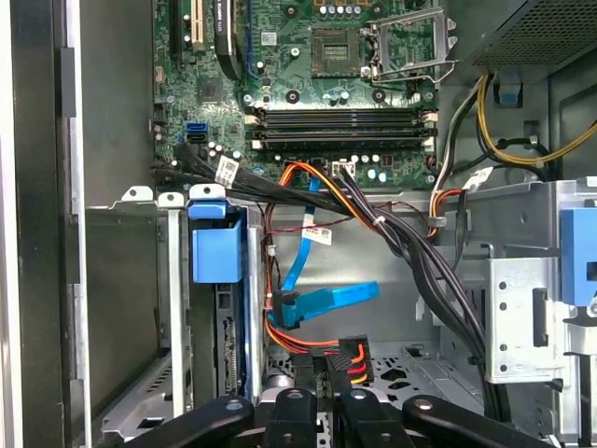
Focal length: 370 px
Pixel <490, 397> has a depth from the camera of 19.9 cm.
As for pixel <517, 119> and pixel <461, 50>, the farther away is pixel <517, 119>.
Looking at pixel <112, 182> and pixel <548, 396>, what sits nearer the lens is pixel <548, 396>.
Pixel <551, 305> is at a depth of 17.8 cm.
